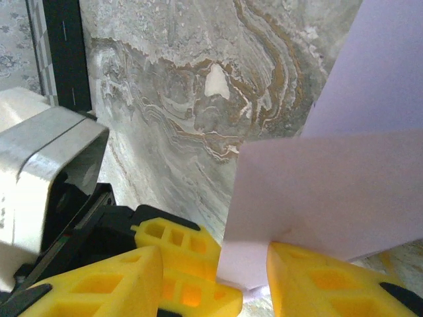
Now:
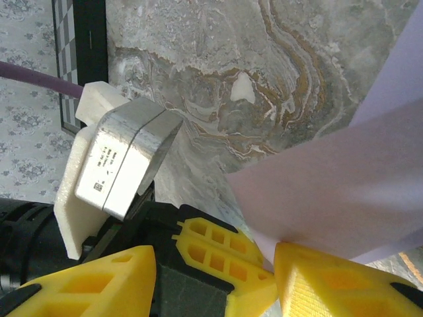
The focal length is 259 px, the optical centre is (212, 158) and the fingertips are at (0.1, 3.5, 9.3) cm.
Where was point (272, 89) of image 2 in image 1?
[247, 83]
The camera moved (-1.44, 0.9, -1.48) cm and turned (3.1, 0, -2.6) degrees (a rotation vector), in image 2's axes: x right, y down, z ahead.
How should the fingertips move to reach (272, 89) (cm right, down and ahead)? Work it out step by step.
Match in image 1: (247, 83)
Lens distortion: small
Without the rotation = (247, 83) rotated by (-3.1, 0, 2.6) degrees = (250, 100)
Disparity in x = 250 − 272 = -22 px
Pixels from centre = 250 − 212 = 38 px
Depth = (focal length × move right − pixels from centre × move ahead) / disparity = (259 × (-1.44) − 38 × (-1.48)) / (-22) = (-372.96 − (-56.24)) / (-22) = -316.72 / (-22) = 14.4 cm
Right of the camera = (x − centre x) × depth / focal length = (272 − 212) × 14.4 / 259 = 3.3 cm
Down from the camera = (y − centre y) × depth / focal length = (89 − 158) × 14.4 / 259 = -3.8 cm
From the fingertips = (right, down, depth) − fingertips = (3.3, -3.8, 14.4) − (0.1, 3.5, 9.3) = (3.2, -7.3, 5.1) cm
If I closed now, would that point be between the fingertips? no
